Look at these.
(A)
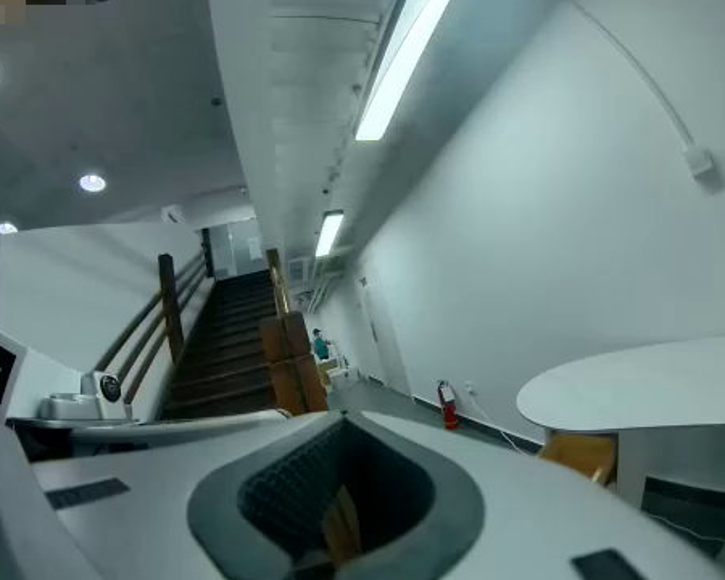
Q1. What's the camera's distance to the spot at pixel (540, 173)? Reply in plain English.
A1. Approximately 0.98 metres.

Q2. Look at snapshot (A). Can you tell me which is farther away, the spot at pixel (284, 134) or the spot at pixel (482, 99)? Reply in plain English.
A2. The farther one is the spot at pixel (284, 134).

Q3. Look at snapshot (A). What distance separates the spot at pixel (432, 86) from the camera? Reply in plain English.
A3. It's roughly 1.42 metres from the lens.

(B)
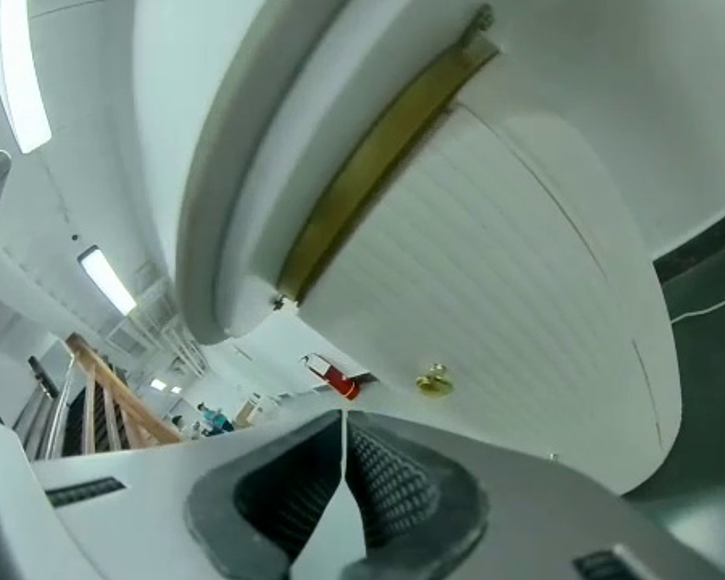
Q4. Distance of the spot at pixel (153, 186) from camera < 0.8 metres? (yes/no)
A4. no

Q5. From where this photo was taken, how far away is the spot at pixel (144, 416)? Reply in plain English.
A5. It's roughly 1.58 metres from the lens.

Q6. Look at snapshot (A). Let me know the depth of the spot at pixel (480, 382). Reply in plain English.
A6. I'd say 1.76 metres.

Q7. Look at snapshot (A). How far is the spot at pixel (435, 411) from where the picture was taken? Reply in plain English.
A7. Its depth is about 2.59 metres.

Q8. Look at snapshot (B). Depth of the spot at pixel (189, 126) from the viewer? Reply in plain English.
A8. About 0.82 metres from the camera.

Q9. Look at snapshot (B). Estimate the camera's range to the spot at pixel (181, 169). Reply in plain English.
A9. Around 1.05 metres.

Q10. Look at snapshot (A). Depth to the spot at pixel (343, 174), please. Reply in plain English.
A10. Its depth is about 2.31 metres.

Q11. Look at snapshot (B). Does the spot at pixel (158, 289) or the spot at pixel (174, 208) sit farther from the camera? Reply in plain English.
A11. The spot at pixel (158, 289) is further.

